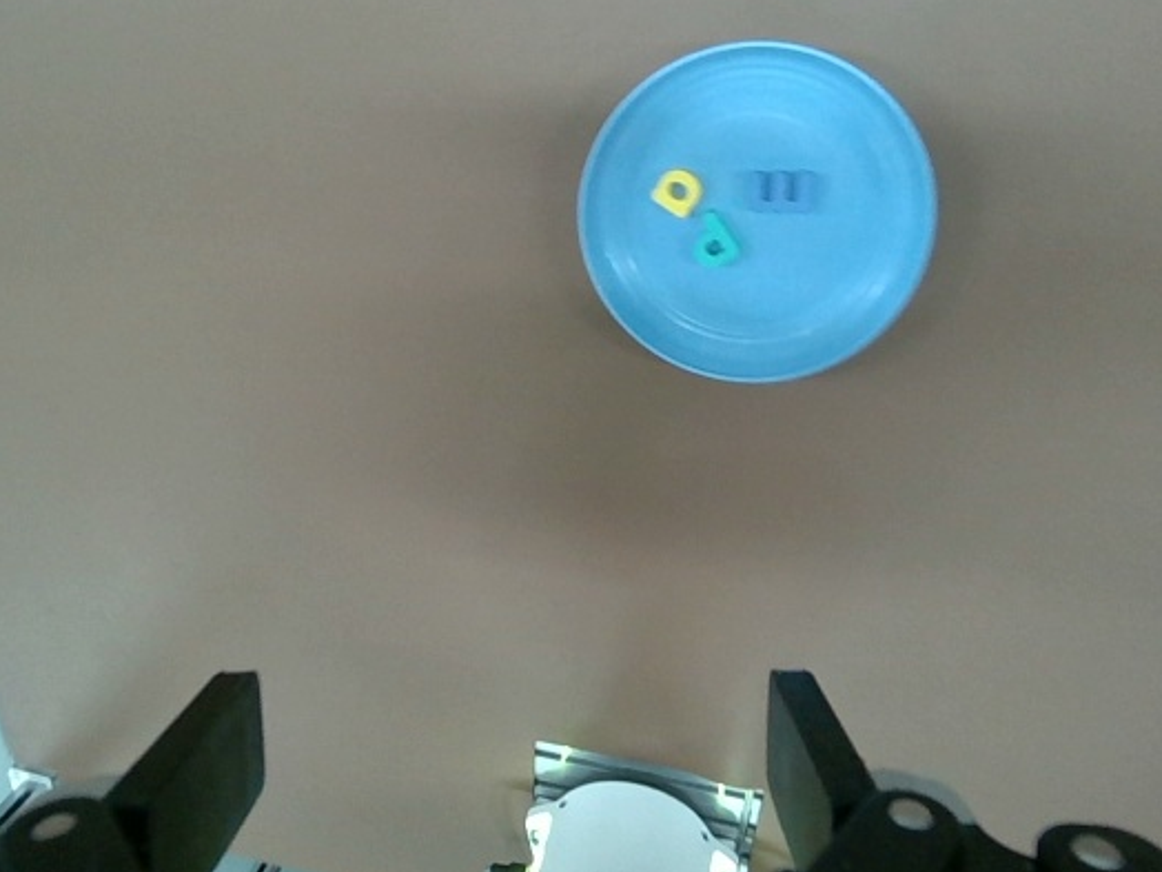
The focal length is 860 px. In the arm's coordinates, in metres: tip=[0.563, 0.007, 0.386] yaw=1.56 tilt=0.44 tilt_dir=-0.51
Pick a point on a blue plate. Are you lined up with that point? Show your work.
Blue plate: at (766, 278)
Where the gripper would land: (696, 181)
Gap right in the image ≈ 0.045 m
Gap up in the image ≈ -0.059 m
Image right, in the arm's axes = (cos(yaw), sin(yaw)) = (cos(1.56), sin(1.56)) = (0.011, 1.000)
Image up, in the arm's axes = (-sin(yaw), cos(yaw)) = (-1.000, 0.011)
Move = gap right × image right + gap up × image up = 0.045 × (0.011, 1.000) + (-0.059) × (-1.000, 0.011) = (0.059, 0.044) m
New position = tip + move = (0.563, 0.007) + (0.059, 0.044) = (0.622, 0.051) m
Distance to move = √(0.059² + 0.044²) = 0.074 m
Lined up (within 0.02 m)? 0.074 ≥ 0.02, so no
